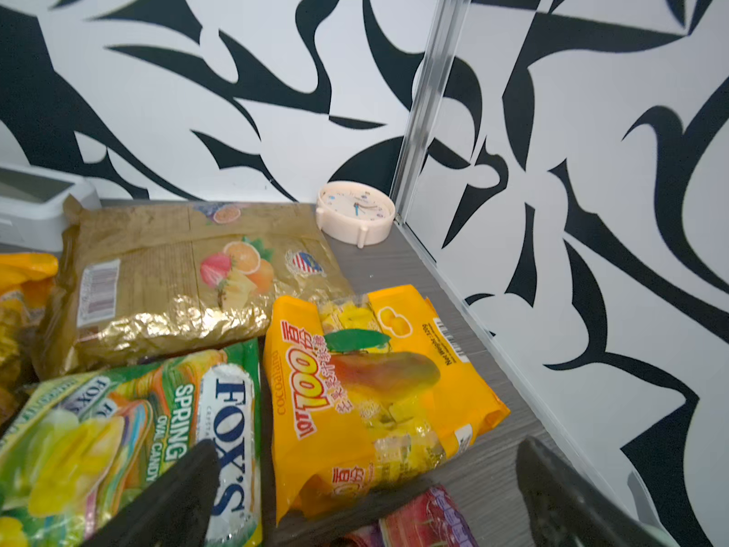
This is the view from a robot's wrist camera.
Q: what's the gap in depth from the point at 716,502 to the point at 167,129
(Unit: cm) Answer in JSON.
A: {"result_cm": 19.8}
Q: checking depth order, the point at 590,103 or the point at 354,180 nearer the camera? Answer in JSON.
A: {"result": "point at 590,103"}
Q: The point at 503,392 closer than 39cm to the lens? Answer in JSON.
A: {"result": true}
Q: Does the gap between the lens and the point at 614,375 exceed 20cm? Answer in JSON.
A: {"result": true}
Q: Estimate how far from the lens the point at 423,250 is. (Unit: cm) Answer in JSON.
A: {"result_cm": 56.8}
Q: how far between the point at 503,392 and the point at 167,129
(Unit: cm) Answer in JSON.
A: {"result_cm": 52.6}
